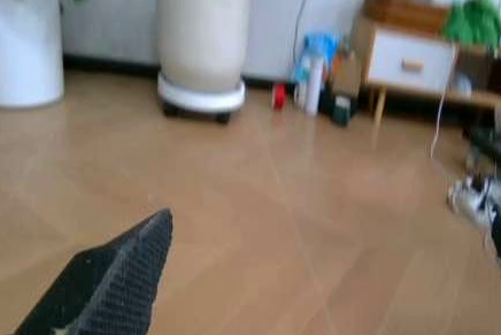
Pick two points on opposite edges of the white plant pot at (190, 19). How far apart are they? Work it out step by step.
Physical span ≈ 38.0 cm
Edge pixels: (157, 19), (248, 19)
Span in the image = 248 - 157 = 91 px
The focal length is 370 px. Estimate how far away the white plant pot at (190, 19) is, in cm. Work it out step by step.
Depth = focal length × physical span / span in the image = 370 × 38.0 / 91 = 154.5 cm
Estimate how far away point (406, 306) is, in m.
1.01
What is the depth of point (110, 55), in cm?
196.5
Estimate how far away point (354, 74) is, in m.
1.99
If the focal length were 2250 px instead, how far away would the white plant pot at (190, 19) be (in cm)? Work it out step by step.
Depth = focal length × physical span / span in the image = 2250 × 38.0 / 91 = 939.6 cm
